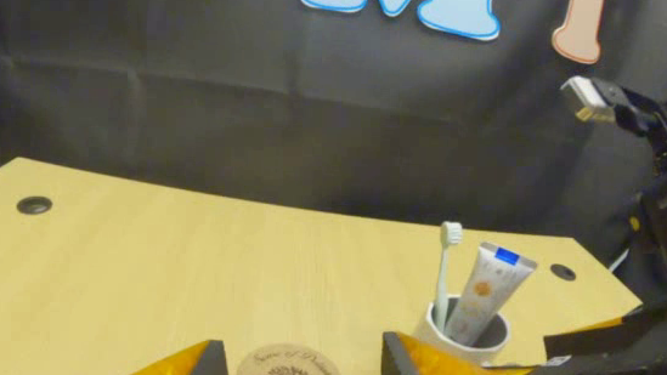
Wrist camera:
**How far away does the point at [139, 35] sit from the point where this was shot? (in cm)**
69.3 centimetres.

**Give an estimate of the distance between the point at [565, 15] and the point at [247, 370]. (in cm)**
96.2 centimetres.

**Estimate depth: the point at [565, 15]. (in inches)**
27.3 inches.

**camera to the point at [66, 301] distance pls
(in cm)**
34.7 centimetres.

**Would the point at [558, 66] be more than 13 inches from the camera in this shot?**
Yep.

